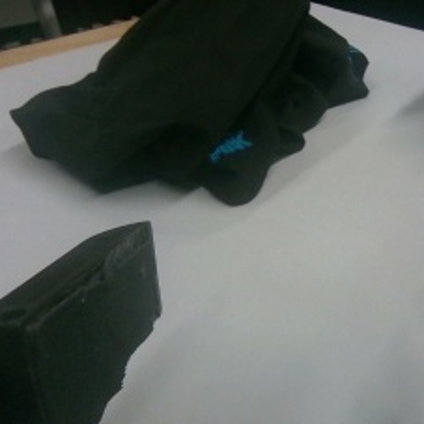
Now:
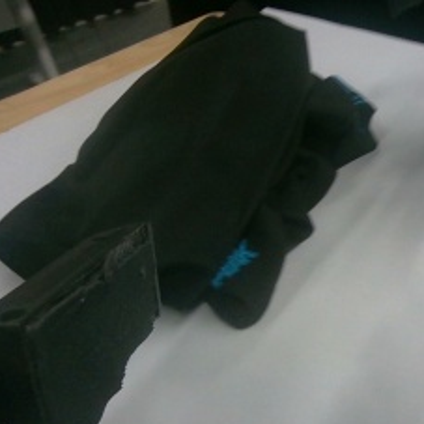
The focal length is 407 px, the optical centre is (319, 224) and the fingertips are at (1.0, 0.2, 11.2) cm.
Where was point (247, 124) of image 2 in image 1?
[250, 30]
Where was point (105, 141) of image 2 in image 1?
[124, 53]
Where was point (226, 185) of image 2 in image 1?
[229, 75]
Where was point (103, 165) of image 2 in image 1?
[121, 71]
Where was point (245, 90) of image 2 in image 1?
[250, 5]
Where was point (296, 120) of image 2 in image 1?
[290, 35]
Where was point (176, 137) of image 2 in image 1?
[187, 44]
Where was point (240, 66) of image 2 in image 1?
out of view
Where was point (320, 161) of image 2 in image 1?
[314, 91]
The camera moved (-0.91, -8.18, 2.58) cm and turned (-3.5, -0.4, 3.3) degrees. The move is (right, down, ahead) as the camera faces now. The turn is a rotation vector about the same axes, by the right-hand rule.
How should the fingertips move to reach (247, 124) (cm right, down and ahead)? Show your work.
In image 1: (250, 30)
Lens distortion: small
Without the rotation = (250, 30) rotated by (3.5, 0.4, -3.3) degrees = (239, 3)
Parallax in y = 3 − 124 = -121 px
Pixels from centre = 3 − 224 = -221 px
Depth = (focal length × move down − pixels from centre × move ahead) ÷ parallax = (407 × (-8.18) − (-221) × 2.58) ÷ (-121) = (-3329.26 − (-570.18)) ÷ (-121) = -2759.08 ÷ (-121) = 22.8 cm
Right of the camera = (x − centre x) × depth ÷ focal length = (247 − 319) × 22.8 ÷ 407 = -4.0 cm
Down from the camera = (y − centre y) × depth ÷ focal length = (124 − 224) × 22.8 ÷ 407 = -5.6 cm
From the fingertips = (right, down, depth) − fingertips = (-4.0, -5.6, 22.8) − (1.0, 0.2, 11.2) = (-5.0, -5.8, 11.6) cm
Would closing now pinch that exact spot? no
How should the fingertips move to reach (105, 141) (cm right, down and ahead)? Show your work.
In image 1: (124, 53)
Lens distortion: small
Without the rotation = (124, 53) rotated by (3.5, 0.4, -3.3) degrees = (112, 35)
Parallax in y = 35 − 141 = -106 px
Pixels from centre = 35 − 224 = -189 px
Depth = (focal length × move down − pixels from centre × move ahead) ÷ parallax = (407 × (-8.18) − (-189) × 2.58) ÷ (-106) = (-3329.26 − (-487.62)) ÷ (-106) = -2841.64 ÷ (-106) = 26.8 cm
Right of the camera ≈ -14.2 cm
Down from the camera ≈ -5.6 cm
From the fingertips = (right, down, depth) − fingertips = (-14.2, -5.6, 26.8) − (1.0, 0.2, 11.2) = (-15.2, -5.8, 15.6) cm
Would closing now pinch that exact spot? no
